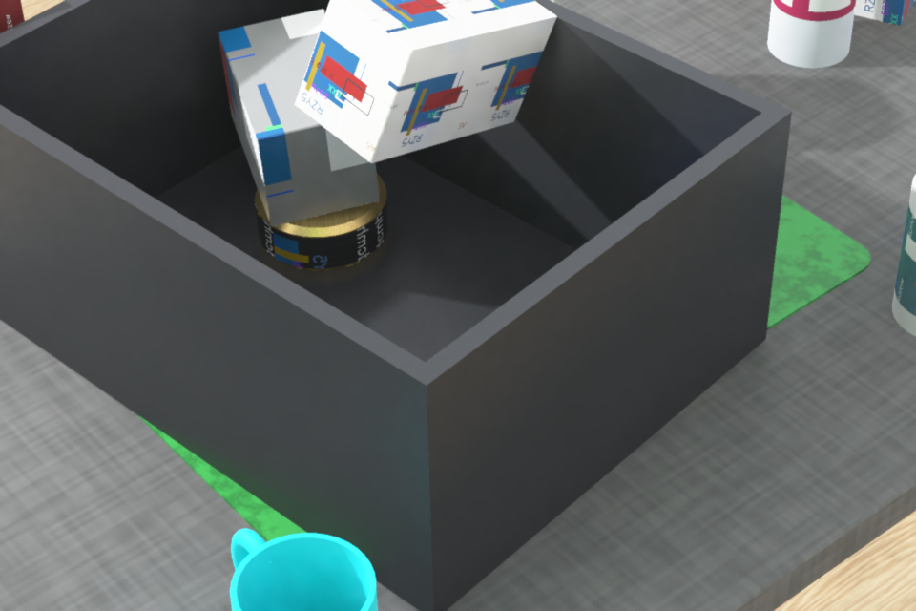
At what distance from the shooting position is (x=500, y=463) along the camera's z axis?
1.04 m

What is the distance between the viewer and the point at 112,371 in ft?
3.88

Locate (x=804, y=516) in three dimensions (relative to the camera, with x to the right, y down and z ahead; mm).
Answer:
(194, 118, 1121)

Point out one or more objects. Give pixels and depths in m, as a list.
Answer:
- box (421, 70): 1.114 m

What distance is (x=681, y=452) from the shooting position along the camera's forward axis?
116.1 cm

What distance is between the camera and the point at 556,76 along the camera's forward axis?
4.020ft

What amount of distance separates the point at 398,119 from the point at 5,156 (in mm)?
225

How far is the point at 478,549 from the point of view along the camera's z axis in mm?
1067

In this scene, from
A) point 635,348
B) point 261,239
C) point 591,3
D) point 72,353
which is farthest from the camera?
point 591,3

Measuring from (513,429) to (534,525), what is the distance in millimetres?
89

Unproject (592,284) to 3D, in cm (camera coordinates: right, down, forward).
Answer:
(6.9, -1.1, 103.4)

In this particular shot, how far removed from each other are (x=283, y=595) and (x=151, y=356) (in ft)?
0.60

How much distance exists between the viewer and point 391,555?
3.480 ft

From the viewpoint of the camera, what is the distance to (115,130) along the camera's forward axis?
1287 millimetres

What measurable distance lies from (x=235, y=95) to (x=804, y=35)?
16.81 inches

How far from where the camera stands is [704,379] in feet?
3.90

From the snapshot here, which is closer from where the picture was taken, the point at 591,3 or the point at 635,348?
the point at 635,348

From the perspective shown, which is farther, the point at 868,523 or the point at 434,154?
the point at 434,154
